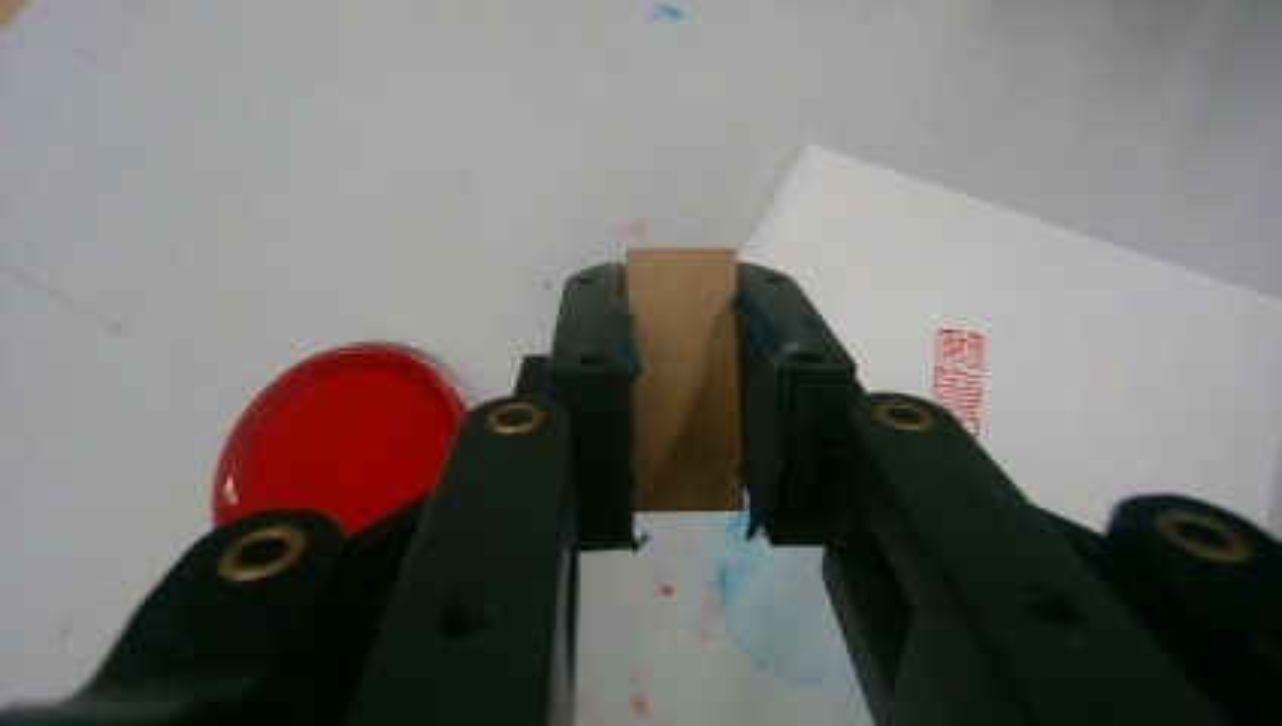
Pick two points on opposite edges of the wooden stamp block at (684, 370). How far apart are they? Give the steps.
Physical span ≈ 4.0 cm
Edge pixels: (681, 248), (688, 508)
Span in pixels = √((688 − 681)² + (508 − 248)²) = 260 px
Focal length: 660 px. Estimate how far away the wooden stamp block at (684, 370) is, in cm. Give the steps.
Distance = focal length × physical span / span in pixels = 660 × 4.0 / 260 = 10.2 cm
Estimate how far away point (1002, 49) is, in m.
0.23
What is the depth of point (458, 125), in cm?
24.0
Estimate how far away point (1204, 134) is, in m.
0.21
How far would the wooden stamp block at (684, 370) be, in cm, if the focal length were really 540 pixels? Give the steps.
Distance = focal length × physical span / span in pixels = 540 × 4.0 / 260 = 8.3 cm
